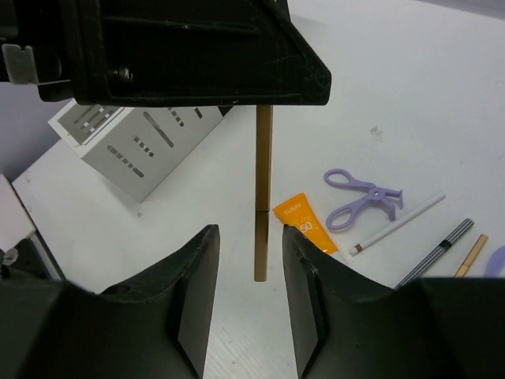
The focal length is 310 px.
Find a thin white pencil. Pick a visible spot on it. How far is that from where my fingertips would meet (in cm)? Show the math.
Where the fingertips would meet: at (249, 231), depth: about 14.9 cm
Thin white pencil: at (424, 205), depth: about 34.8 cm
Ahead = object depth - fingertip depth = 34.8 - 14.9 = 19.9 cm
Right of the fingertips: about 19.8 cm
Down from the fingertips: about -0.1 cm
Straight-line distance = sqrt(ahead^2 + right^2 + down^2) = sqrt(19.9^2 + 19.8^2 + (-0.1)^2) = 28.1 cm
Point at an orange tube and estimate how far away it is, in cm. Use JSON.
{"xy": [295, 212], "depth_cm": 37.8}
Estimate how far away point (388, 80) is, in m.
0.45
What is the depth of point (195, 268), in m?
0.09
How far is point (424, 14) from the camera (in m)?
0.49
